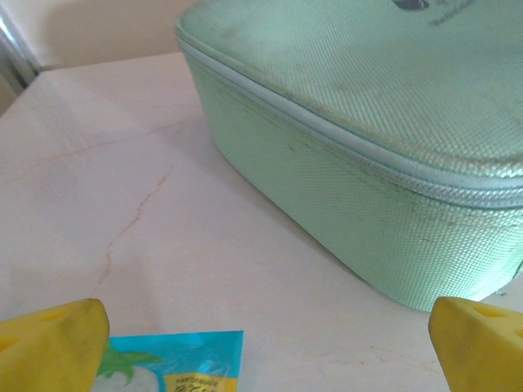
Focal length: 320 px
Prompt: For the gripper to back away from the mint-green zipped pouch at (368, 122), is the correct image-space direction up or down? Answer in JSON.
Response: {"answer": "down"}

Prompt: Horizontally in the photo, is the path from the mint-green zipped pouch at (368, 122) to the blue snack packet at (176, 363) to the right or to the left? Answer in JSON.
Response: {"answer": "left"}

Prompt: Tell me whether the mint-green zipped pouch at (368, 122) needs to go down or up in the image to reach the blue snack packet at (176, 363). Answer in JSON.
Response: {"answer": "down"}

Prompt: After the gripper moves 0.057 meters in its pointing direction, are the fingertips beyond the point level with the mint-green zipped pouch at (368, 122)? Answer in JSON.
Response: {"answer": true}

